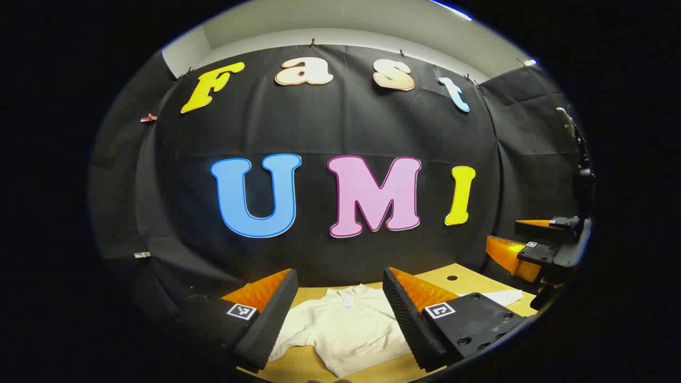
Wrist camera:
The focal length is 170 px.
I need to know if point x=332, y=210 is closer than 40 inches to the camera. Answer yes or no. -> Yes.
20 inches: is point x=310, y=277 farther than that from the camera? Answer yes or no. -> Yes.
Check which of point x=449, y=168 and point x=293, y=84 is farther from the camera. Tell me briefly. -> Looks like point x=449, y=168.
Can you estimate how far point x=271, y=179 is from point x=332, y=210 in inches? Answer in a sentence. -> They're about 9.2 inches apart.
